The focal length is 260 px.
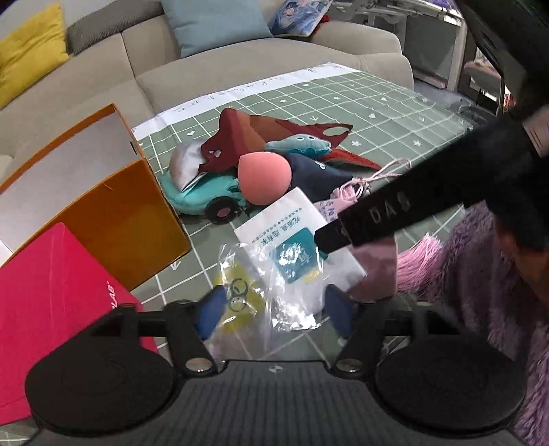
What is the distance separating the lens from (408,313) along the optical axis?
3.01 inches

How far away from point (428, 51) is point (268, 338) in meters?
2.293

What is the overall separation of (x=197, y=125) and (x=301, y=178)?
280 millimetres

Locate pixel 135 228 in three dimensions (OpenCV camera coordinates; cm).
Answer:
(-11.1, 0.0, 18.4)

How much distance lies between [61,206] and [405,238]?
0.455 metres

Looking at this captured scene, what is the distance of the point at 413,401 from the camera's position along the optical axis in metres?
0.040

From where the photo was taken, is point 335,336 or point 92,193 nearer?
point 92,193

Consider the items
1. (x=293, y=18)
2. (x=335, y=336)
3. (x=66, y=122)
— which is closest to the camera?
(x=335, y=336)

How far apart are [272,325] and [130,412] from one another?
0.500ft

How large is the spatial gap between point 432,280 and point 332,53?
82.9 centimetres

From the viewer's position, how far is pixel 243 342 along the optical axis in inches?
7.18

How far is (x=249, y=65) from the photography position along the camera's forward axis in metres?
0.631

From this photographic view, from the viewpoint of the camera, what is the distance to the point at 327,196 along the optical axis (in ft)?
0.770

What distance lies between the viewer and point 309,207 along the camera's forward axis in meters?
0.204

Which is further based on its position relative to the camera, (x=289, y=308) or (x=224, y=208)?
(x=224, y=208)

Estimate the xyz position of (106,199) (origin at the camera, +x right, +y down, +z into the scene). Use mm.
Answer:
(-119, -20, 152)

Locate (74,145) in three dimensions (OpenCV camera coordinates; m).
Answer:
(-0.272, -0.113, 0.256)

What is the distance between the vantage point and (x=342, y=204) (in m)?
0.208

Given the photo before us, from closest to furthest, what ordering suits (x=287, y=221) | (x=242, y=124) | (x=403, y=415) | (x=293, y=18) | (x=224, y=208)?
1. (x=403, y=415)
2. (x=287, y=221)
3. (x=224, y=208)
4. (x=242, y=124)
5. (x=293, y=18)

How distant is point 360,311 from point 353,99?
1.515 ft

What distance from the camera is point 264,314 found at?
0.608ft

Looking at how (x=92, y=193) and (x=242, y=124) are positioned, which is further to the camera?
(x=242, y=124)

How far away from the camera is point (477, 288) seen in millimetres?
145
